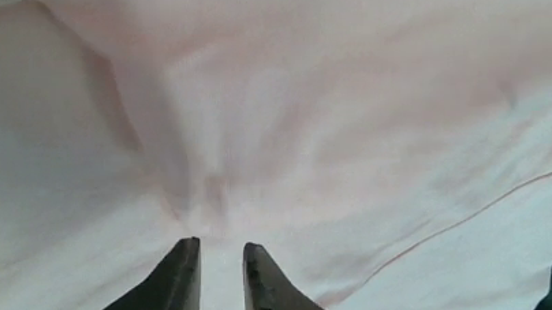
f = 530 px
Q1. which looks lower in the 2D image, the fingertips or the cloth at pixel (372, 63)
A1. the fingertips

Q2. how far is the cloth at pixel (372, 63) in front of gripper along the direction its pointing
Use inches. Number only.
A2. 2.2

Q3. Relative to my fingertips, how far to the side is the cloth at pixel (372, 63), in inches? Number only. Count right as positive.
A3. 1.9

